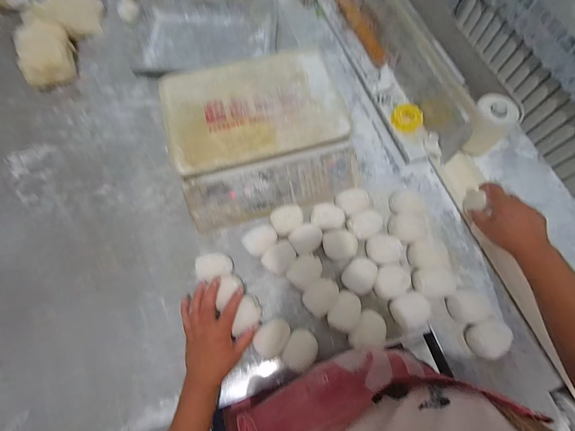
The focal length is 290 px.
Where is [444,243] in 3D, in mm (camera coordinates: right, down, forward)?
(301, 54, 553)

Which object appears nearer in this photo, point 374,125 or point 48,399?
point 48,399

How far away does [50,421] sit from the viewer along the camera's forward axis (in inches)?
18.39

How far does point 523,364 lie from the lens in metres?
0.474

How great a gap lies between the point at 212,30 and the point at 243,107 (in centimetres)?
37.5

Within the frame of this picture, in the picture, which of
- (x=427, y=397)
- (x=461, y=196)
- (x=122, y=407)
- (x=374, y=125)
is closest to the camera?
(x=427, y=397)

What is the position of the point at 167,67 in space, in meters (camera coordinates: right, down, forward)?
(-0.301, -0.372, 0.719)

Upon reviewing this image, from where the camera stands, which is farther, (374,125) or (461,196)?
(374,125)

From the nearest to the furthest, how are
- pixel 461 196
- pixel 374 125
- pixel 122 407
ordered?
pixel 122 407 < pixel 461 196 < pixel 374 125

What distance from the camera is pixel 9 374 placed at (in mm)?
476

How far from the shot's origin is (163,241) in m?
0.558

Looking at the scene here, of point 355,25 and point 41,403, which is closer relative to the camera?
point 41,403

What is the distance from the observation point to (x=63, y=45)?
0.670 m

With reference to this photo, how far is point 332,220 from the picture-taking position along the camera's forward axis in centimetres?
52.8

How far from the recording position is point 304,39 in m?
0.748

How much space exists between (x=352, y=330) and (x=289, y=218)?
0.218m

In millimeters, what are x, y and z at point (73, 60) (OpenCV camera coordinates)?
(-532, -384, 706)

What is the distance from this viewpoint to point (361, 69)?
708 millimetres

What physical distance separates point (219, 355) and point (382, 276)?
0.995 ft

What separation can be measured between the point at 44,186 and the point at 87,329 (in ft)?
1.053

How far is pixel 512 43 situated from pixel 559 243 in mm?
1048

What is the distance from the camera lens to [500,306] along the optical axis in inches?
20.01

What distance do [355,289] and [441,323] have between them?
159 millimetres
